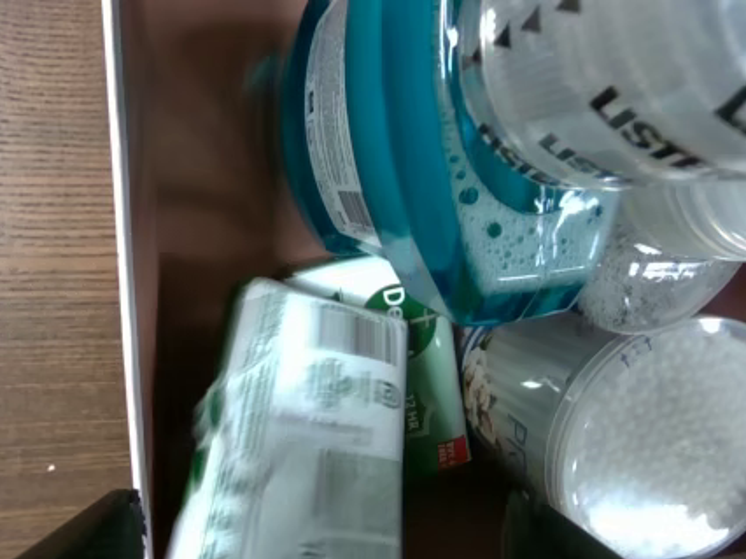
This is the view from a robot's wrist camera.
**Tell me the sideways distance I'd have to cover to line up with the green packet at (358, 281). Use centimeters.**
Looks like 1 cm to the right.

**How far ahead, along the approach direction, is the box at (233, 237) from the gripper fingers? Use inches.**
5 in more.

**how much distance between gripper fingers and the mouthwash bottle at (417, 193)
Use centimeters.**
That's about 6 cm.

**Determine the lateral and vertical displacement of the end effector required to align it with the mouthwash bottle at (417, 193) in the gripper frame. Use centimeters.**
You'd move 2 cm to the right and 5 cm up.

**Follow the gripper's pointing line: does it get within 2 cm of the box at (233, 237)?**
No.

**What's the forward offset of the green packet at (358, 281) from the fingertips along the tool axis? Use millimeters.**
Estimated 110 mm.

